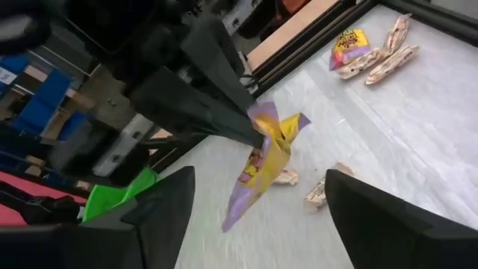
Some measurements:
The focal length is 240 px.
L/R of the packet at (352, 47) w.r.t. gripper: Right
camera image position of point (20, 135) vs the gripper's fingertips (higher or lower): Higher
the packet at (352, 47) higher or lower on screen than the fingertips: Higher
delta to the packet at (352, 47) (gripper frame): 0.184 m to the right, 0.053 m up, 0.348 m forward
